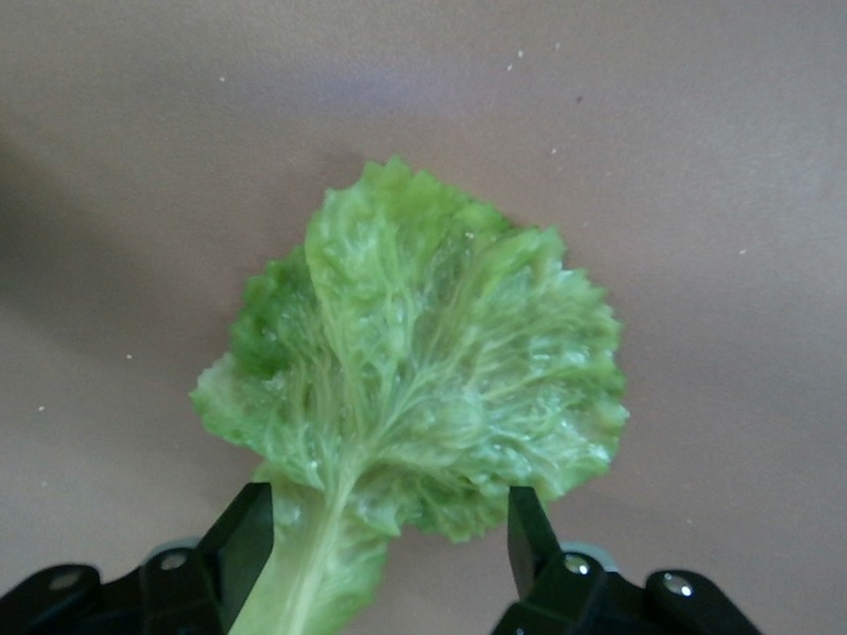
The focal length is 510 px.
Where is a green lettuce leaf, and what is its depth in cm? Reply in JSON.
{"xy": [418, 367], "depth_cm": 13.8}
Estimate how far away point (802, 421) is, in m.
0.153
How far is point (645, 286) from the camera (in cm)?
14.6
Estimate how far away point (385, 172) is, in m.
0.131
